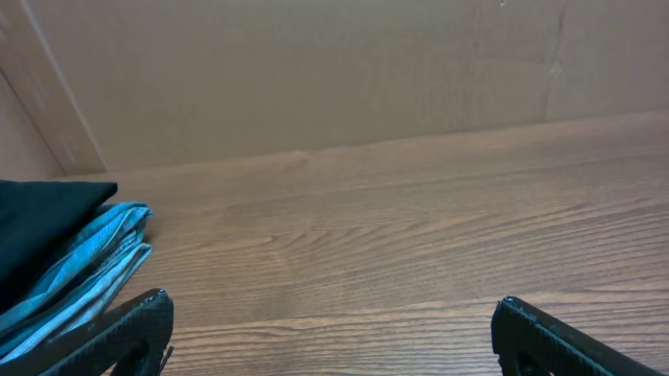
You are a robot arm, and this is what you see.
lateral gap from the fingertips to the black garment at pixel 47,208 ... 27.8 centimetres to the left
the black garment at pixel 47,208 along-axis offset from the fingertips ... 21.1 centimetres
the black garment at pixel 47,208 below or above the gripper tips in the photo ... above
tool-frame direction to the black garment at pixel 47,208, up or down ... down
